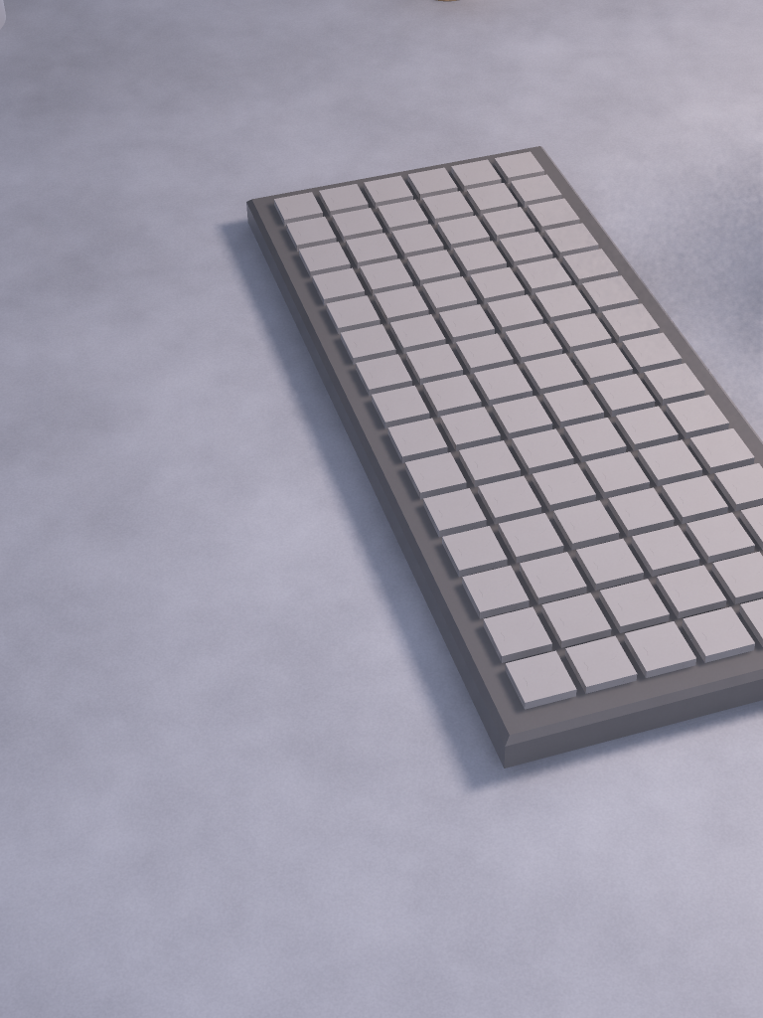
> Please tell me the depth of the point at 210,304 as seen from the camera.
About 66.4 cm.
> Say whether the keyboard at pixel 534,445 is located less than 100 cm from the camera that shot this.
Yes.
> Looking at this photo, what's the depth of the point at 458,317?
About 62.6 cm.
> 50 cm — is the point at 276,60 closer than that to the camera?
No.
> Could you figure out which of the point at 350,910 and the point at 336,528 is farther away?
The point at 336,528.
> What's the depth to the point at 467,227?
About 67.0 cm.
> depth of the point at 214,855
About 47.3 cm.
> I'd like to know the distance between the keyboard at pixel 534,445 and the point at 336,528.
About 7.2 cm.
